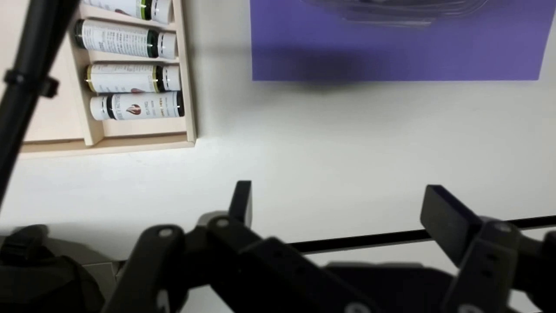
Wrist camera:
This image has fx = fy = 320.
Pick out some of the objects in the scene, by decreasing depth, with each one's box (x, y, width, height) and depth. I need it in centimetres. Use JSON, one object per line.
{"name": "purple paper sheet", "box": [251, 0, 305, 81], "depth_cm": 30.8}
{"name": "wooden tray", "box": [0, 0, 196, 159], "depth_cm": 29.9}
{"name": "black bag", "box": [0, 225, 104, 88], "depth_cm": 29.8}
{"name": "small white labeled bottle", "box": [90, 91, 95, 29], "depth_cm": 28.1}
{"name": "small white labeled bottle", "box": [84, 63, 97, 30], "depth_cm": 27.3}
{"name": "small white labeled bottle", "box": [74, 20, 102, 40], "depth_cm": 26.4}

